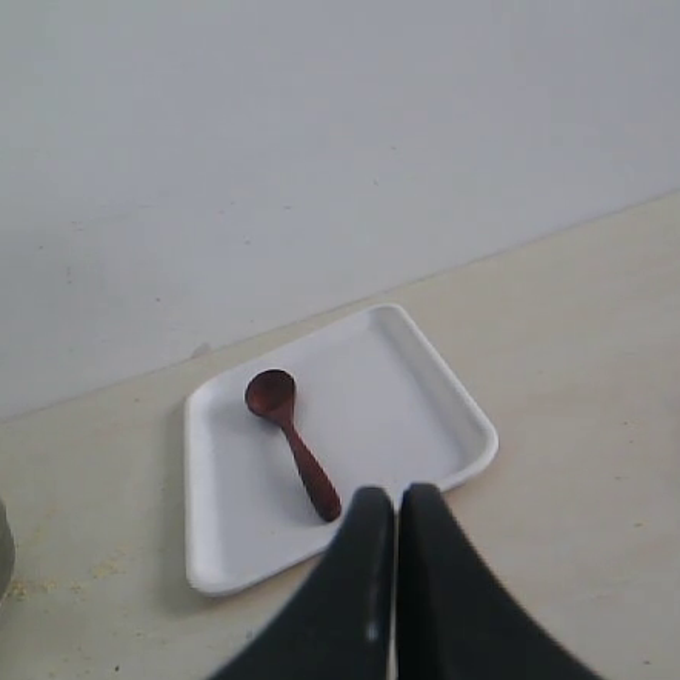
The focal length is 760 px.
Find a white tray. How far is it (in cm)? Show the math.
Pixel: (388, 419)
Edges: (186, 503), (453, 374)
Apparent size = √((453 − 186)² + (503 − 374)²) = 297 px
Real size ≈ 19.6 cm
Distance from the camera = focal length × real size ÷ apparent size = 760 × 19.6 ÷ 297 = 50.2 cm
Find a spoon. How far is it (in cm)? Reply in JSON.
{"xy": [271, 393], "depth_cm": 57.2}
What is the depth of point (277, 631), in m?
0.076
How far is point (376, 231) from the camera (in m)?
0.663
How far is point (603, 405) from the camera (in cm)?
45.3
